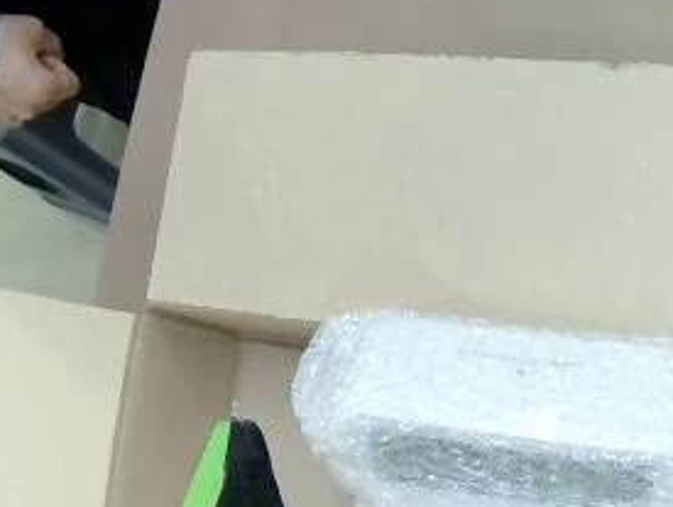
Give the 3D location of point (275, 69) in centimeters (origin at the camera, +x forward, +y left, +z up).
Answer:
(40.0, 2.9, 8.3)

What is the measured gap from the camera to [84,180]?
1329 millimetres

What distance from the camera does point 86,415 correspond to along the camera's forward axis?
0.407m

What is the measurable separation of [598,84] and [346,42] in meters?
0.205

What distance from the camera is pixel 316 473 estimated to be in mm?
472

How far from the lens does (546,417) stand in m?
0.308

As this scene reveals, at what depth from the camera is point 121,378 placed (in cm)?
40.3

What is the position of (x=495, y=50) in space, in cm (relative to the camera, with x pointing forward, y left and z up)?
(48.9, -9.0, 11.5)

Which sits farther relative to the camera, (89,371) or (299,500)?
(299,500)

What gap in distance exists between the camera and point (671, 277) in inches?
13.03

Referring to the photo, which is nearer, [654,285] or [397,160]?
[654,285]

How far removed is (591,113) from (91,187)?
1118 millimetres

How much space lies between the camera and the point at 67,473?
40.6cm

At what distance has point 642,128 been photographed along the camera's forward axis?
0.342 m

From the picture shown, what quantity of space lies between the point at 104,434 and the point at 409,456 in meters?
0.152

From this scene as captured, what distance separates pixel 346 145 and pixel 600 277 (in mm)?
123

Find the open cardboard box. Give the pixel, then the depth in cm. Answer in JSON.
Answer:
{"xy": [532, 199], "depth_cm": 35.3}
